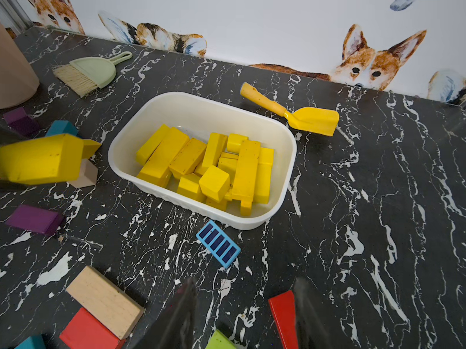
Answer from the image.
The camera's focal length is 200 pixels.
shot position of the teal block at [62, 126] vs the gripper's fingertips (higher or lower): higher
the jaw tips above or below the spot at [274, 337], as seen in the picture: above
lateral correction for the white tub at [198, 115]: left: 0.085 m
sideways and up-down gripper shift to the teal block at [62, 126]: left: 0.312 m, then up: 0.011 m
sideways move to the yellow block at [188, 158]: left: 0.086 m
